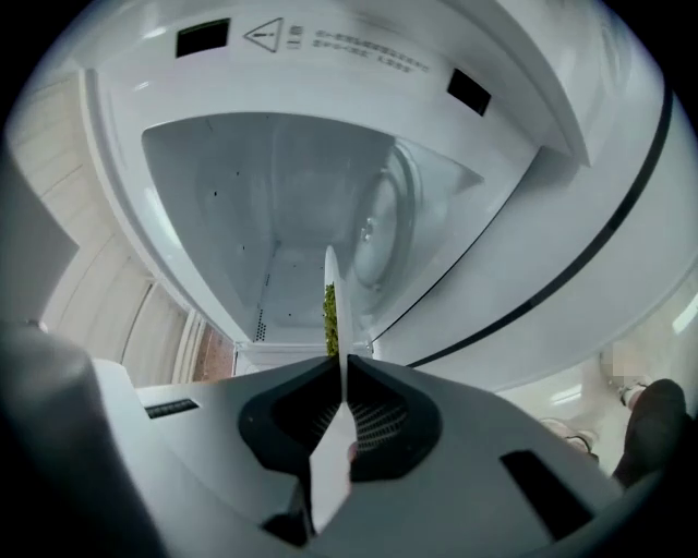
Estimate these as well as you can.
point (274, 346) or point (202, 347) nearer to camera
Point (274, 346), by the look of it.
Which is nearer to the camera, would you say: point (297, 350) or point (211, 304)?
Point (211, 304) is closer to the camera.
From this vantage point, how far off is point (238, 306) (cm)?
The depth is 20.7 cm.
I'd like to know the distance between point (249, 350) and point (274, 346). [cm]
Approximately 4.3 cm.
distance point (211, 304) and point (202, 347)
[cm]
Straight line: 287.2 cm.
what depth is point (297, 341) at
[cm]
26.3 cm from the camera.
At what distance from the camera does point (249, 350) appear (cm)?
23.3 cm or so.
